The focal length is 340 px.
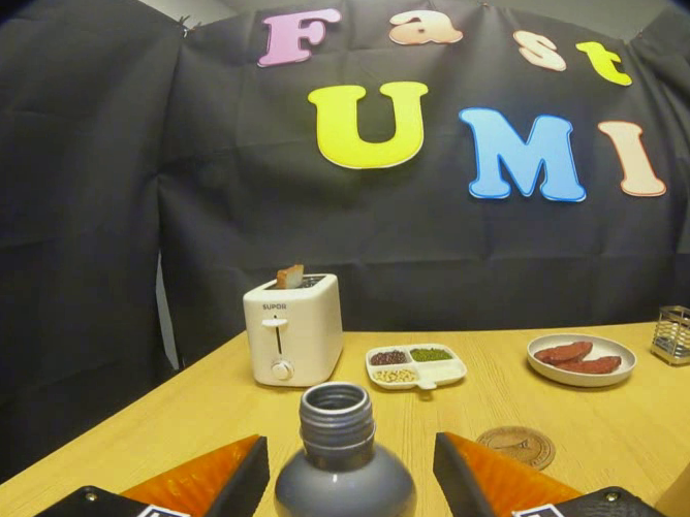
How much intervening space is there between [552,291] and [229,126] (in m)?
0.97

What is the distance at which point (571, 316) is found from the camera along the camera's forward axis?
28.87 inches

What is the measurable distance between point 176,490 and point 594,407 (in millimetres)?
454

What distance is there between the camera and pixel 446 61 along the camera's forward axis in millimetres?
742

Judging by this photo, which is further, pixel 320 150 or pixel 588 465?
pixel 320 150

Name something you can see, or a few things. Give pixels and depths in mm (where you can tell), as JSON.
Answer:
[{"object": "wooden table", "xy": [180, 419], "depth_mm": 356}, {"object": "wire holder", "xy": [677, 333]}, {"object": "round brown coaster", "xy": [516, 445], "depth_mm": 265}, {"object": "uncapped bottle", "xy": [345, 512], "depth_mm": 88}, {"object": "white toaster", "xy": [292, 328], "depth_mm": 446}]

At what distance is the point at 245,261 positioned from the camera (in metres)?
0.83

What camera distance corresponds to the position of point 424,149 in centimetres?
76.9

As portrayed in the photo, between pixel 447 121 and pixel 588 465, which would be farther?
pixel 447 121

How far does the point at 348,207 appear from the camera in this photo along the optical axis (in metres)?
0.79

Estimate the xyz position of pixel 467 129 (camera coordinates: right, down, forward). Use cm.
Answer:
(29.6, -38.1, 75.3)

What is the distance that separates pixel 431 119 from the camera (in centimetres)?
76.2

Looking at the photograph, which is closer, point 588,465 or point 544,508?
point 544,508

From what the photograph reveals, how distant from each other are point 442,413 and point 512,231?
566 millimetres

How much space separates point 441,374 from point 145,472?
42.2 cm

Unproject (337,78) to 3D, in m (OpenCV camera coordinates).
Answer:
(-0.025, -0.553, 0.782)

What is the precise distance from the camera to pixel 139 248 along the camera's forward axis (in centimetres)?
76.1

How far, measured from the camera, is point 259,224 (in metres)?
0.82
